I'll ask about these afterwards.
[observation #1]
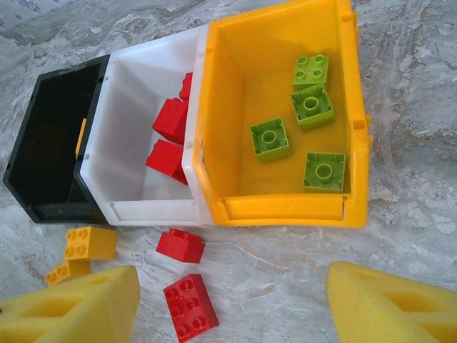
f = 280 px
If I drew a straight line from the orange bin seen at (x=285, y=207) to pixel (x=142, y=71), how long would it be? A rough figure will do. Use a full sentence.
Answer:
The actual distance between the orange bin seen at (x=285, y=207) and pixel (x=142, y=71) is close to 22 centimetres.
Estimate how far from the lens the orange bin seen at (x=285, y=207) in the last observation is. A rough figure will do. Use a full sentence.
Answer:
Measured from the camera, the orange bin seen at (x=285, y=207) in the last observation is 21 centimetres away.
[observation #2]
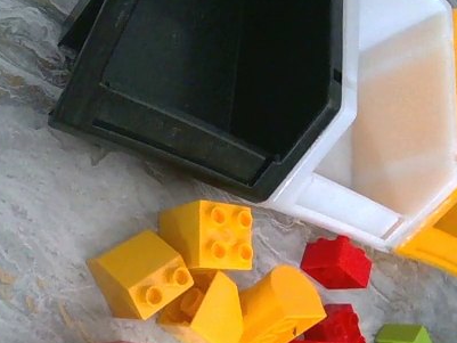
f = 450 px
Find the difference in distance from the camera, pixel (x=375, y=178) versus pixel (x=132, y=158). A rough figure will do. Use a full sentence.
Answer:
Compared with pixel (x=132, y=158), pixel (x=375, y=178) is farther from the lens by 10 centimetres.
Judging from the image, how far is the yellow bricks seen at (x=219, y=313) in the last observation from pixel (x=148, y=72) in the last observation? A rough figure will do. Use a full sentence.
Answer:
The distance separating the yellow bricks seen at (x=219, y=313) in the last observation and pixel (x=148, y=72) in the last observation is roughly 14 centimetres.
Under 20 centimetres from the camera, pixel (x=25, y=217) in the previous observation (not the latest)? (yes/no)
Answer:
No.
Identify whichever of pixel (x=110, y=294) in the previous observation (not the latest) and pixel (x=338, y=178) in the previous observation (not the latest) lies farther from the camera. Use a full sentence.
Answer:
Comparing pixel (x=338, y=178) in the previous observation (not the latest) and pixel (x=110, y=294) in the previous observation (not the latest), the more distant object is pixel (x=338, y=178) in the previous observation (not the latest).
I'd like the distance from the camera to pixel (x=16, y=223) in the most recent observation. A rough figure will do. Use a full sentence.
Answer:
From the lens, pixel (x=16, y=223) in the most recent observation is about 19 centimetres away.
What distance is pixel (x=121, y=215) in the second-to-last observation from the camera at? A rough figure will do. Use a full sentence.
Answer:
Seen from the camera, pixel (x=121, y=215) in the second-to-last observation lies at a depth of 28 centimetres.
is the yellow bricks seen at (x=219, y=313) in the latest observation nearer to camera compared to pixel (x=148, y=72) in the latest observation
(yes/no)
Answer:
Yes.
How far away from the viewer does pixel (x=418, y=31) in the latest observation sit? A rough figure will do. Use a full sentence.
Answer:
Pixel (x=418, y=31) in the latest observation lies at roughly 35 centimetres from the camera.
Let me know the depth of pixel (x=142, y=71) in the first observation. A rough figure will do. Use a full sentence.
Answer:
The camera depth at pixel (x=142, y=71) in the first observation is 31 centimetres.
